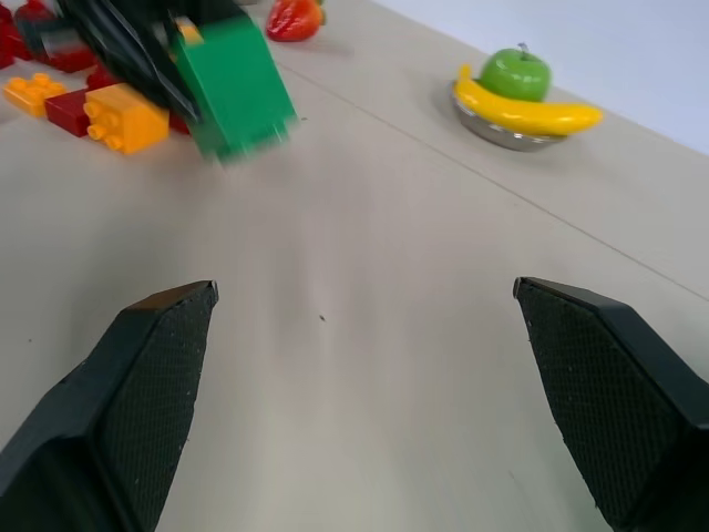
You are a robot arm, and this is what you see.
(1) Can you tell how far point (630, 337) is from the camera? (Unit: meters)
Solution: Roughly 0.069 m.
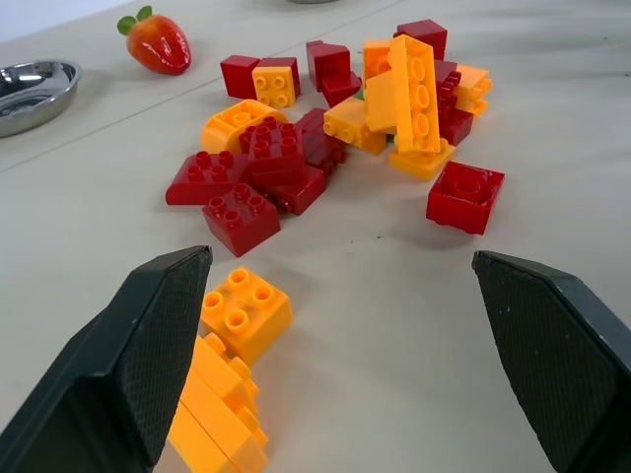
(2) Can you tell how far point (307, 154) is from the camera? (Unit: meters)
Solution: Roughly 0.247 m.
